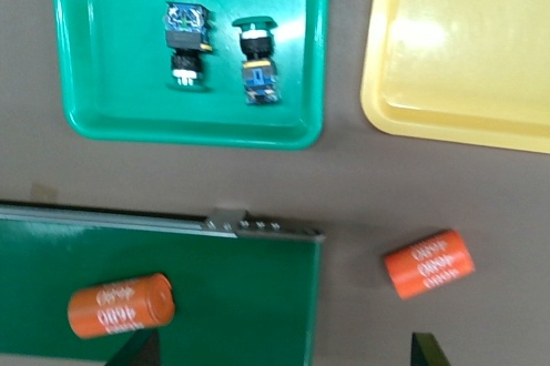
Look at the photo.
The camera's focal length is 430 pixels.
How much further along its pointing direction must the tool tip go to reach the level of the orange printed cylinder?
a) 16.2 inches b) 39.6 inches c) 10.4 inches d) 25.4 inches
c)
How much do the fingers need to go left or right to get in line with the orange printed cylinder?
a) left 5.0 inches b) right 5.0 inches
b)
